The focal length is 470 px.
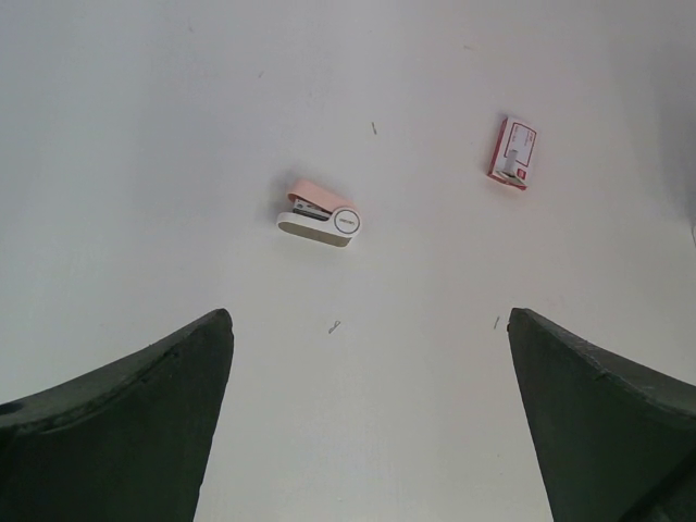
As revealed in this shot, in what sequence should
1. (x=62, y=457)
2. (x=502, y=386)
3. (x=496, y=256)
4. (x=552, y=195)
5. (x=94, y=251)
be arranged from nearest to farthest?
(x=62, y=457), (x=94, y=251), (x=502, y=386), (x=496, y=256), (x=552, y=195)

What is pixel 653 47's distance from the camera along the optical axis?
0.551m

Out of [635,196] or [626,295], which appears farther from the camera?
[635,196]

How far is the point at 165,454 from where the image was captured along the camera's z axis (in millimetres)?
103

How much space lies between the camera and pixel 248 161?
0.400 m

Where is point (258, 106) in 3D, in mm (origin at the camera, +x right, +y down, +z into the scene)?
(-78, -135, 416)

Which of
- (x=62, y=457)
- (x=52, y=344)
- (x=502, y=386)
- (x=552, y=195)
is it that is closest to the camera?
(x=62, y=457)

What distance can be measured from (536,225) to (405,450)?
0.243 meters

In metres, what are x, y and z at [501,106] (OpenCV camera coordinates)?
(0.159, -0.160, 0.475)

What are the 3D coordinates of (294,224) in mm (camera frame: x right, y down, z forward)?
(-41, -28, 370)

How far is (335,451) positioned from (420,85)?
0.344 metres

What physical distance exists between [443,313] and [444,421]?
0.088m

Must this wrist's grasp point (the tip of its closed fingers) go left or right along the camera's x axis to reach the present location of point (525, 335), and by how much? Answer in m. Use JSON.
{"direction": "right", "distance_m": 0.043}

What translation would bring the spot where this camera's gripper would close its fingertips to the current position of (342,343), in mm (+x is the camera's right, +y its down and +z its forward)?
(-12, 47, 227)

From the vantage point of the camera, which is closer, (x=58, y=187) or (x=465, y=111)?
(x=58, y=187)

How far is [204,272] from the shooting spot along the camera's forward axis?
36.9 centimetres

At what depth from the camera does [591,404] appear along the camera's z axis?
91 millimetres

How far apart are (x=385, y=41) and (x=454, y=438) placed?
0.376m

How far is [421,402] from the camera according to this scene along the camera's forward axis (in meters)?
0.376

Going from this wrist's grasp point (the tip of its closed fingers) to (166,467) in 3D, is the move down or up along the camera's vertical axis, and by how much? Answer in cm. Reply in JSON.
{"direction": "down", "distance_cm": 2.6}

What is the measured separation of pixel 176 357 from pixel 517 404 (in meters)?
0.352

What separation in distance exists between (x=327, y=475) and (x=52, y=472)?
0.308 meters

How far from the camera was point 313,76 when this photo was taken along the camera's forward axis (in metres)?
0.436

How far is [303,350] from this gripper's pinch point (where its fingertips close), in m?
0.228

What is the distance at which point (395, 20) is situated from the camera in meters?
0.474

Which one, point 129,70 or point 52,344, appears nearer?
point 52,344

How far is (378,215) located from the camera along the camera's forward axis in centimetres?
41.2
